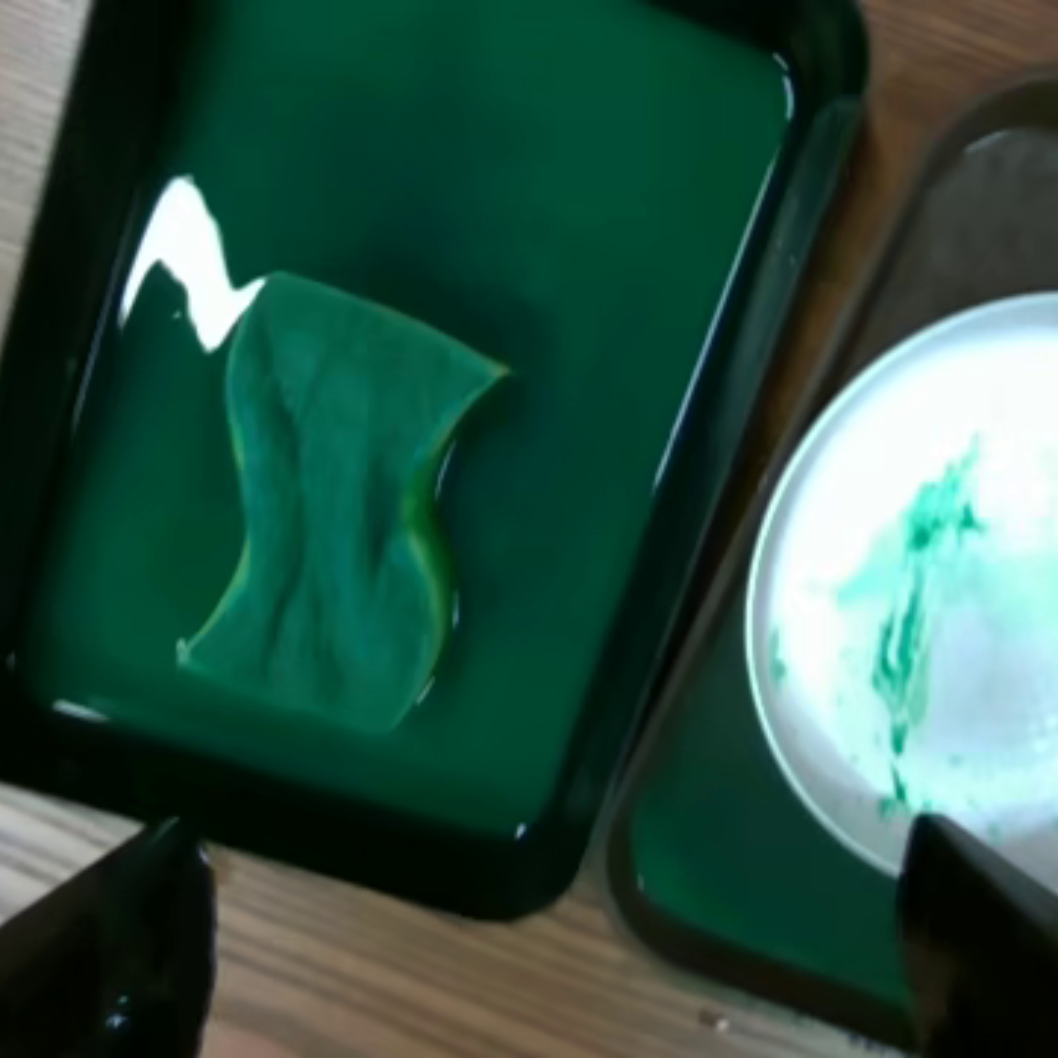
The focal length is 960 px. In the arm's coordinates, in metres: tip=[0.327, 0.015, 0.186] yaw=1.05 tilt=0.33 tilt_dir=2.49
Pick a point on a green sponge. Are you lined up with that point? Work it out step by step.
Green sponge: pixel (351, 383)
Where the gripper would land: (525, 557)
Offset right in the picture ~ -0.047 m
Offset up in the picture ~ 0.052 m
Picture right, in the arm's axes = (cos(yaw), sin(yaw)) = (cos(1.05), sin(1.05)) = (0.498, 0.867)
Picture up, in the arm's axes = (-sin(yaw), cos(yaw)) = (-0.867, 0.498)
Move = offset right * picture right + offset up * picture up = -0.047 * (0.498, 0.867) + 0.052 * (-0.867, 0.498) = (-0.068, -0.015) m
Target = tip + move = (0.327, 0.015) + (-0.068, -0.015) = (0.259, 0.000) m
Distance to move = sqrt((-0.068)**2 + (-0.015)**2) = 0.070 m
Lined up (within 0.02 m)? 0.070 >= 0.02, so no
